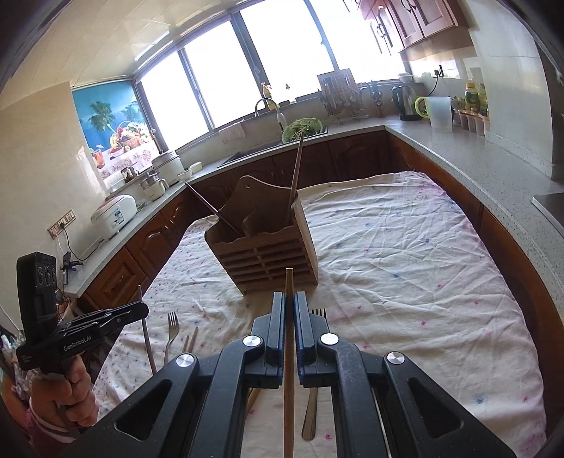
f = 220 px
Q1. What distance is the point at 239,65 from the camera at (centimetres)? Round it.
A1. 150 centimetres

Q2. From the camera, how far is the point at 418,265 (centimetres)? Round it.
A2. 30 centimetres

Q3. Tell me if the point at 385,325 is farther away than the point at 133,358. (Y/N)
A3. N

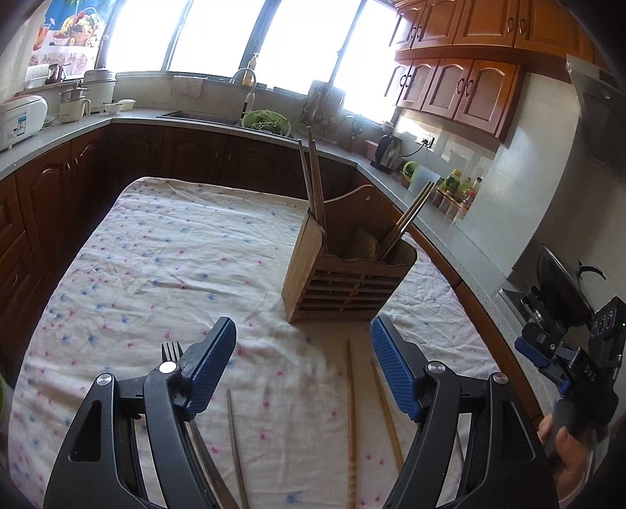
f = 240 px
Q4. What distance is the point at 117,362 from the camera at (centimetres)? Round it.
A4. 18 centimetres

Q5. From the camera, how far is the point at 290,161 (centimetres)? Round it.
A5. 123 centimetres

Q6. Tell me if the point at 449,210 is farther away than the point at 252,61. (Y/N)
A6. N

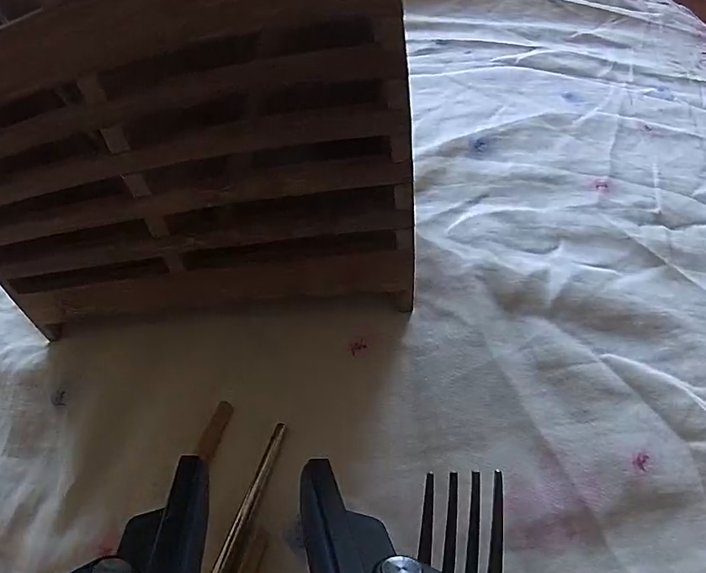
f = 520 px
Q7. What distance is the point at 287,529 from the camera at (centimetres)? Round it.
A7. 12 centimetres

Q8. From the camera, how far is the point at 179,183 (centimetres)? Round it.
A8. 13 centimetres

Q9. Tell me if the point at 406,153 is farther away than the point at 310,347. (Y/N)
A9. N

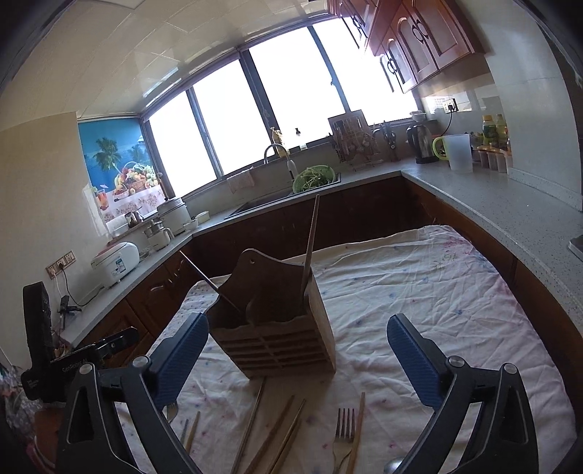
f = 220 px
Q10. What distance is the point at 259,155 from the camera at (centimetres)? Round it.
A10. 193 centimetres

Q11. From the camera, how far is the point at 400,100 (centimetres)? Round it.
A11. 144 centimetres

Q12. Tell me if the point at 287,287 is farther away than the point at 312,68. (Y/N)
A12. N

